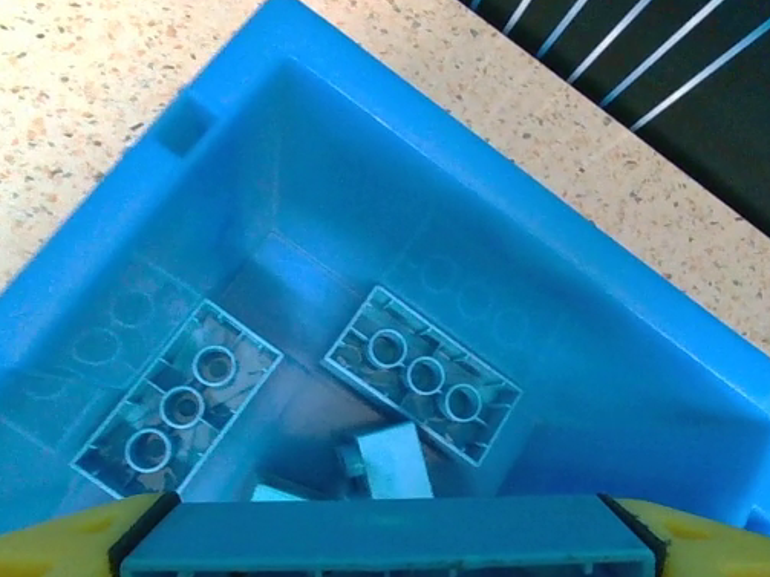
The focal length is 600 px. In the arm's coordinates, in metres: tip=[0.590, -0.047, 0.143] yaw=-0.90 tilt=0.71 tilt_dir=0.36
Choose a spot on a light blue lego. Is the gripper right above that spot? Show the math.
Light blue lego: at (383, 537)
Going straight down, the gripper lands at: (387, 528)
Error right in the image ~ -0.005 m
Error up in the image ~ 0.002 m
Image right, in the arm's axes = (cos(yaw), sin(yaw)) = (cos(-0.90), sin(-0.90)) = (0.622, -0.783)
Image up, in the arm's axes = (-sin(yaw), cos(yaw)) = (0.783, 0.622)
Move = error right * image right + error up * image up = -0.005 * (0.622, -0.783) + 0.002 * (0.783, 0.622) = (-0.002, 0.005) m
New position = tip + move = (0.590, -0.047) + (-0.002, 0.005) = (0.588, -0.042) m
Length of the move = sqrt((-0.002)**2 + 0.005**2) = 0.005 m
Lined up (within 0.02 m)? 0.005 < 0.02, so yes
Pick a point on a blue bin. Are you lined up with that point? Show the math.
Blue bin: at (502, 204)
Going straight down, the gripper lands at: (387, 528)
Error right in the image ~ 0.028 m
Error up in the image ~ 0.061 m
Image right, in the arm's axes = (cos(yaw), sin(yaw)) = (cos(-0.90), sin(-0.90)) = (0.622, -0.783)
Image up, in the arm's axes = (-sin(yaw), cos(yaw)) = (0.783, 0.622)
Move = error right * image right + error up * image up = 0.028 * (0.622, -0.783) + 0.061 * (0.783, 0.622) = (0.065, 0.016) m
New position = tip + move = (0.590, -0.047) + (0.065, 0.016) = (0.655, -0.031) m
Length of the move = sqrt(0.065**2 + 0.016**2) = 0.067 m
Lined up (within 0.02 m)? 0.067 >= 0.02, so no
